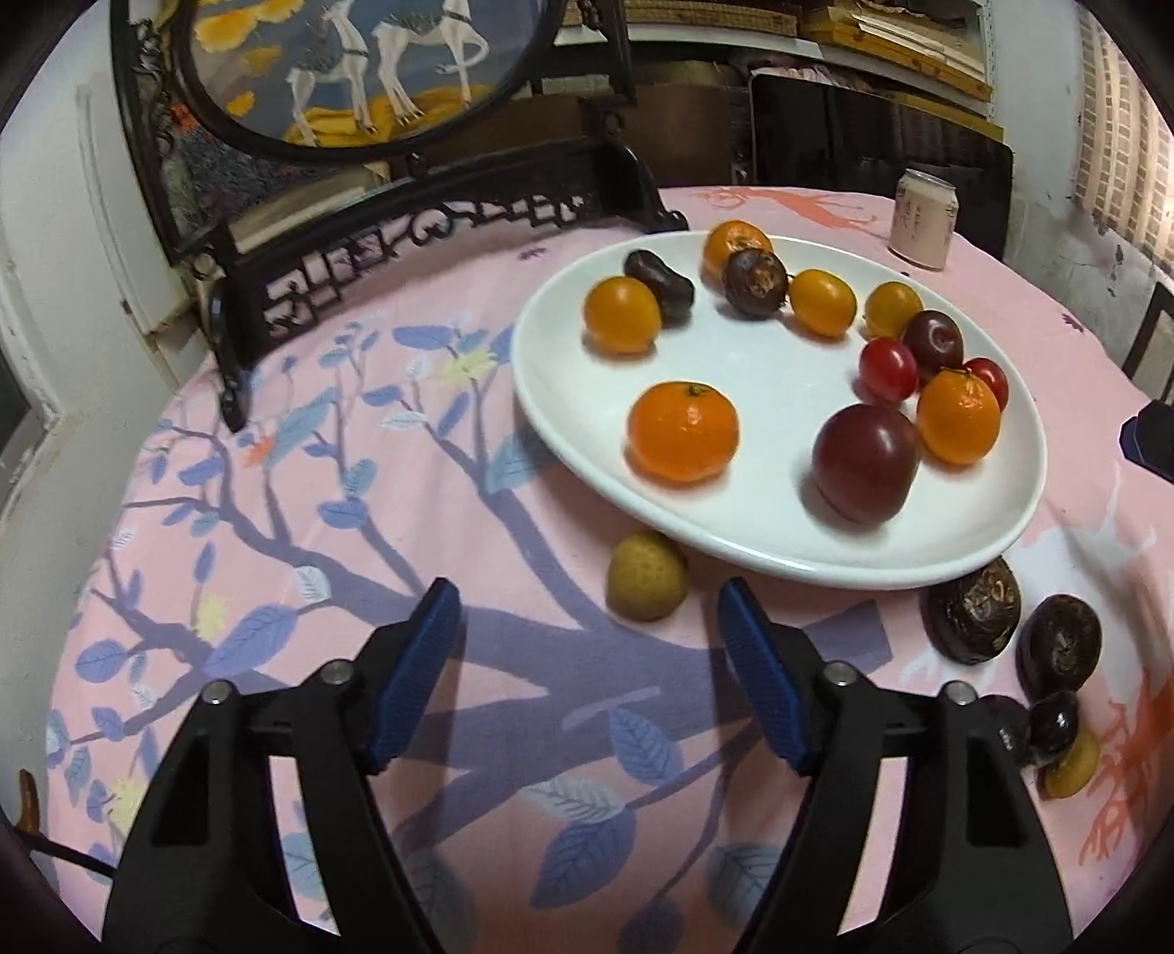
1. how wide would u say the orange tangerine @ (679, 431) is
4 cm.
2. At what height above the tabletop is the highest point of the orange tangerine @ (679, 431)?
4 cm.
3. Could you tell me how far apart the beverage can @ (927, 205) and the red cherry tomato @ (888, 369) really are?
28 cm.
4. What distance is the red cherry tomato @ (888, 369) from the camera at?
16 cm.
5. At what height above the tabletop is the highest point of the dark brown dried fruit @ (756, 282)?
4 cm.
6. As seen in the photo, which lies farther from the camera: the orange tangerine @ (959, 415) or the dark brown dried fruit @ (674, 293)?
The dark brown dried fruit.
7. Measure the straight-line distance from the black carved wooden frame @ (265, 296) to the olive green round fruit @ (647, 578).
34 cm.
